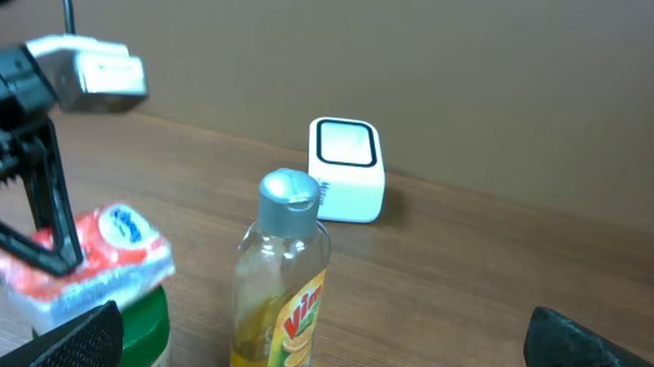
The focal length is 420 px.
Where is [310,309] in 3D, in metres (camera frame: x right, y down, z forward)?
(-0.009, 0.068, 0.229)

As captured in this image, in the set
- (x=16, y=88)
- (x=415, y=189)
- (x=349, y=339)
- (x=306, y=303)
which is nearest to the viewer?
(x=16, y=88)

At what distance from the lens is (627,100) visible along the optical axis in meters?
0.505

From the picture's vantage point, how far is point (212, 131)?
698 millimetres

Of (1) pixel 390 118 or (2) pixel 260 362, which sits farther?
(1) pixel 390 118

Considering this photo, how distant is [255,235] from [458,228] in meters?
0.360

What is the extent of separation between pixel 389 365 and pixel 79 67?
286mm

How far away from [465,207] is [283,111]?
30.3 cm

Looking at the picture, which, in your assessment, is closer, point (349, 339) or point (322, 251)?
point (322, 251)

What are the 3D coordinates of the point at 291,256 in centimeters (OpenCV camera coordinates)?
(-1.8, 3.6, 21.1)

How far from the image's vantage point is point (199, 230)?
442mm

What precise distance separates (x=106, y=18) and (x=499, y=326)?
0.712 metres

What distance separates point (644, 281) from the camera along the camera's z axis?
18.36 inches

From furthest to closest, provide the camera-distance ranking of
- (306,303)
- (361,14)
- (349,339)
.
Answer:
(361,14) > (349,339) > (306,303)

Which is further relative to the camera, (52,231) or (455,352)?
(455,352)

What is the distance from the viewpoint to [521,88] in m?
0.535

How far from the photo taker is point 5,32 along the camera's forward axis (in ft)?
2.427

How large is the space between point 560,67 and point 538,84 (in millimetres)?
30

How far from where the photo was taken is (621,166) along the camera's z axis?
54.1cm

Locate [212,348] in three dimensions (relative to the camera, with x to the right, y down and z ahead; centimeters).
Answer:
(-8.5, 12.2, 31.1)

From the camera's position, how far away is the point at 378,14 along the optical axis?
54.7 centimetres

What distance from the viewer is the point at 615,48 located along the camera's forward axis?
1.593 feet

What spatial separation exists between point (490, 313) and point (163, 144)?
495mm
